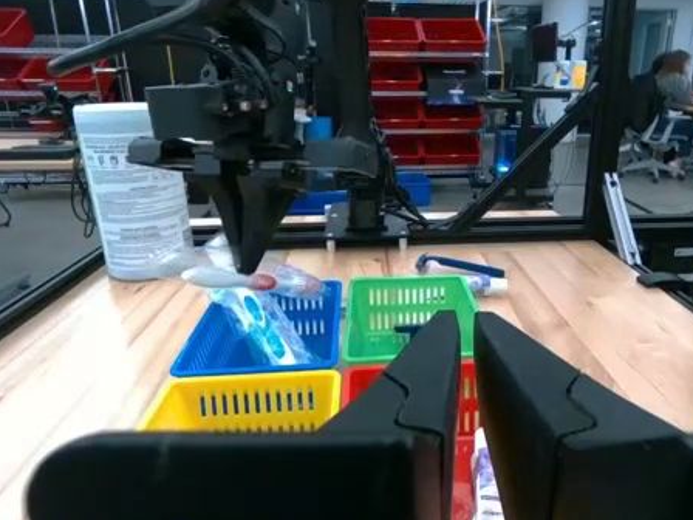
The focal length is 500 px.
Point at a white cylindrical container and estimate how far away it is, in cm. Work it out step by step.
Pixel: (136, 192)
Edges: (118, 103), (156, 277)
Size in the image = sqrt((156 - 118)**2 + (277 - 103)**2) = 178 px
Real size ~ 21.2 cm
Distance = focal length * real size / size in the image = 500 * 21.2 / 178 = 59.6 cm
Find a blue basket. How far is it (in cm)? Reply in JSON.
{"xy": [217, 353], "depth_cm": 39.0}
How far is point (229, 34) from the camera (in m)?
0.327
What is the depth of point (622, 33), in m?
0.702
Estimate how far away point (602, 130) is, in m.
0.745
